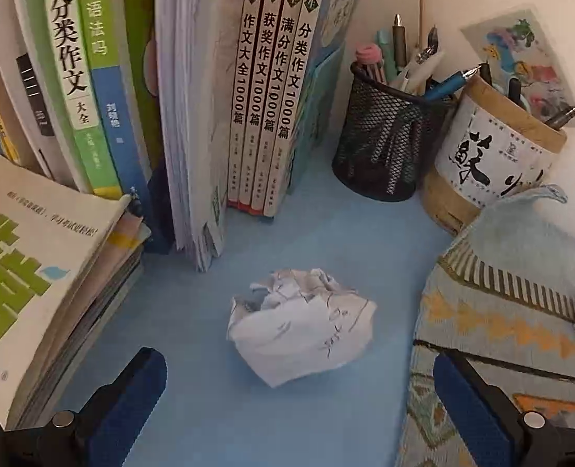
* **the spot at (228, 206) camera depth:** 20.0 centimeters
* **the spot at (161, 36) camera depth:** 7.6 centimeters
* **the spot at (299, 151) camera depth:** 19.6 centimeters
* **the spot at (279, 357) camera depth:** 12.2 centimeters
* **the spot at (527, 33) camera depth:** 14.5 centimeters
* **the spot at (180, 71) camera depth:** 8.6 centimeters
